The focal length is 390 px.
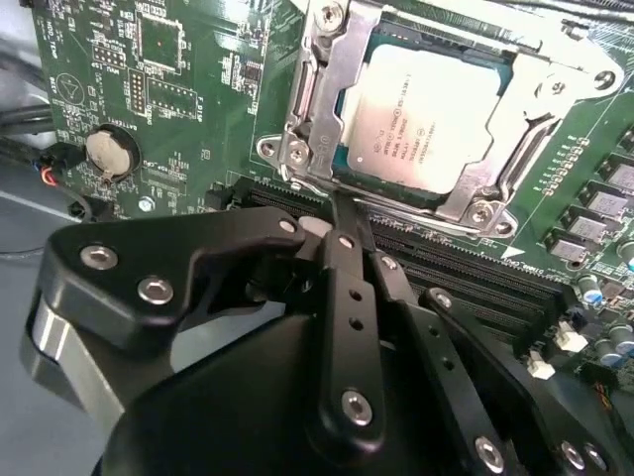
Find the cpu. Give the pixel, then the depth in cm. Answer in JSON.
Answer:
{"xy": [430, 118], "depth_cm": 12.5}

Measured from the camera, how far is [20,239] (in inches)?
6.93

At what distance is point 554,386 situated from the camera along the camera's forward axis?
181mm

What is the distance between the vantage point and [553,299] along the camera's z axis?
0.159m

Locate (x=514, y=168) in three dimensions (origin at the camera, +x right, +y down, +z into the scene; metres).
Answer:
(0.067, -0.023, 0.132)

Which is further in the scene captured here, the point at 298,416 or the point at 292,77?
the point at 292,77

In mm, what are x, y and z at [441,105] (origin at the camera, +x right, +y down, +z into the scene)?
(39, -41, 122)

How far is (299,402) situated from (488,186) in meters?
0.104

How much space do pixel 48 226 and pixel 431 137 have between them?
17.8 cm

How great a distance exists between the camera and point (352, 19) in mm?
116

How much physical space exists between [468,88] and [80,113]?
154 millimetres

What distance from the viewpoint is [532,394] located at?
94 millimetres

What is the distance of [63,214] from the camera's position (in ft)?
0.634

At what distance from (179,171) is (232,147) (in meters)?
0.030

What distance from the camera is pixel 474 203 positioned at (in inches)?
5.56

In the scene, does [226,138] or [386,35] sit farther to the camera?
[226,138]

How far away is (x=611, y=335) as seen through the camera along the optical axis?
166mm

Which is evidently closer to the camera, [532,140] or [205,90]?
[532,140]
